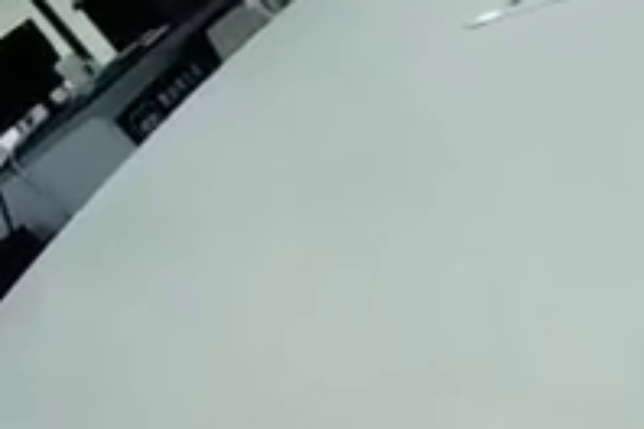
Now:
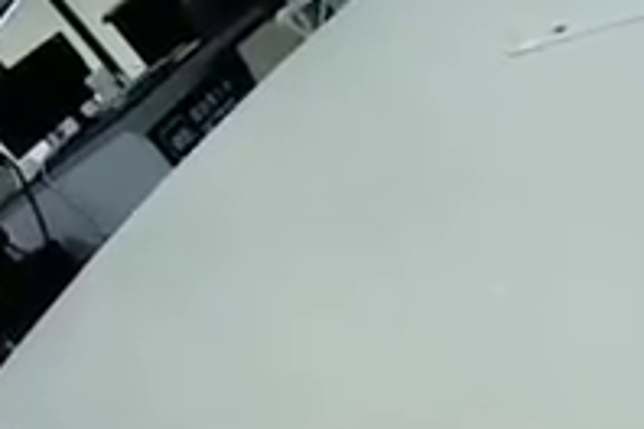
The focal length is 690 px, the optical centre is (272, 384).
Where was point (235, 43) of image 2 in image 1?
[204, 28]
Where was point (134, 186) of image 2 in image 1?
[100, 168]
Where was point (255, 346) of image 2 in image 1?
[210, 319]
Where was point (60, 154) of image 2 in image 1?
[29, 141]
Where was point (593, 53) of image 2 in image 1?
[555, 25]
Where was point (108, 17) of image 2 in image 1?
[78, 4]
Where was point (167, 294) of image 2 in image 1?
[127, 272]
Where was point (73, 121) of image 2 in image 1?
[42, 108]
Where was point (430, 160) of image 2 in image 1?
[389, 132]
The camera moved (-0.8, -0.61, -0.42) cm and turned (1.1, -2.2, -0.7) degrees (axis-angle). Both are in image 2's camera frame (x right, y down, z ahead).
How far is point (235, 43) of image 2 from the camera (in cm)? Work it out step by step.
Same point in image 1: (204, 28)
Lens distortion: too large to triangulate
Estimated depth ≈ 220.4 cm
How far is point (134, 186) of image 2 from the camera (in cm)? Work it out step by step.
Same point in image 1: (100, 168)
Lens distortion: too large to triangulate
Estimated depth ≈ 222.1 cm
